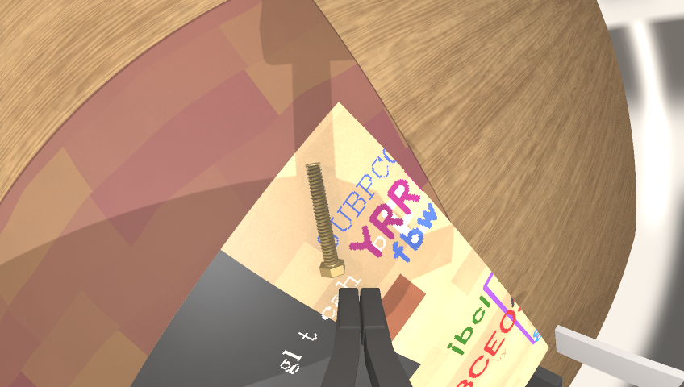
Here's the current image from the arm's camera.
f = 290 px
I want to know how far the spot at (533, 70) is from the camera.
approx. 48.6 inches
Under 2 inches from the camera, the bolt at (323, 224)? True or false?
false
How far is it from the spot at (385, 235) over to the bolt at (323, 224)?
approx. 1.3 inches
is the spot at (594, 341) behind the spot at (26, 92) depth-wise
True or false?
true
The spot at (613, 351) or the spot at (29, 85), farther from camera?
the spot at (613, 351)
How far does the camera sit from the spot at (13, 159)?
approx. 16.2 inches
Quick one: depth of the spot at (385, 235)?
approx. 5.1 inches
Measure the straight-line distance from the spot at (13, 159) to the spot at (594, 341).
approx. 123.5 inches
